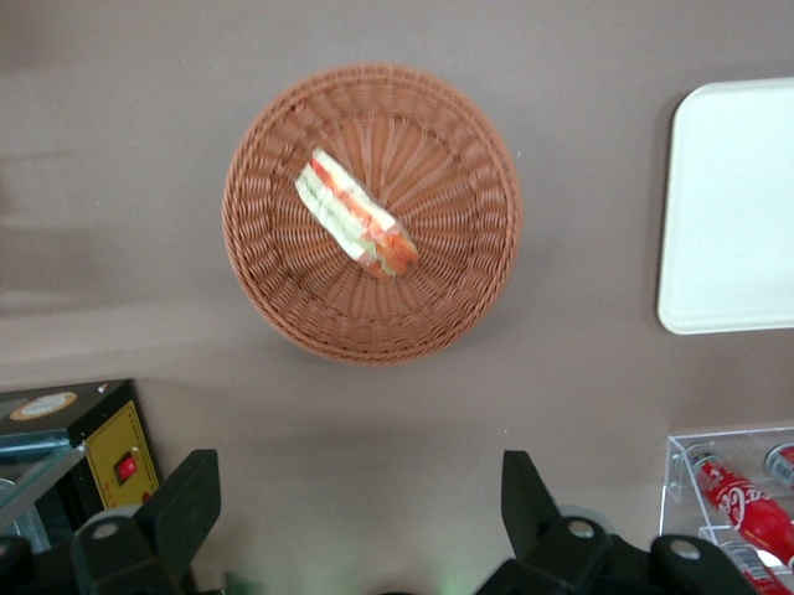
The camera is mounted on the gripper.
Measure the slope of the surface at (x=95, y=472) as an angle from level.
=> ~90°
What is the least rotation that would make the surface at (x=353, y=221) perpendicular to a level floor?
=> ~46°
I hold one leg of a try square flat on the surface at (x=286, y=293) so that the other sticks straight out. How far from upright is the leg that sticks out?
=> ~60°
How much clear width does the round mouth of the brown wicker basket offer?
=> ~27.3 cm
